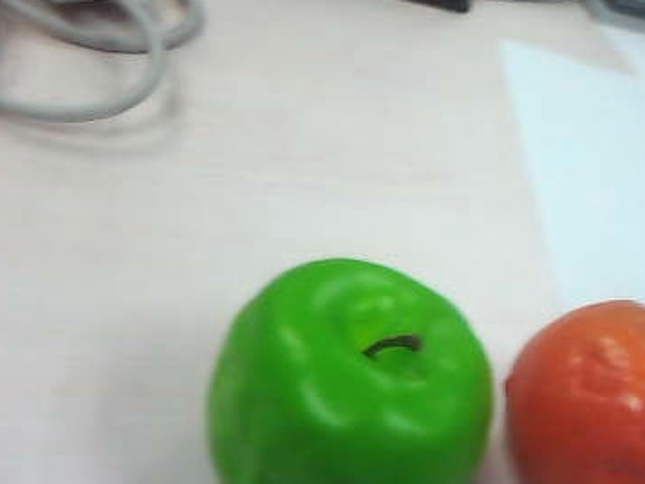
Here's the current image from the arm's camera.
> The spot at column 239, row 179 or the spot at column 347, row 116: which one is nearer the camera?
the spot at column 239, row 179
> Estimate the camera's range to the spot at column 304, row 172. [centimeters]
around 36.9 centimeters
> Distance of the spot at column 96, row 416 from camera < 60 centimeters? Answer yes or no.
yes
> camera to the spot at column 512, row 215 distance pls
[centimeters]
around 38.7 centimeters
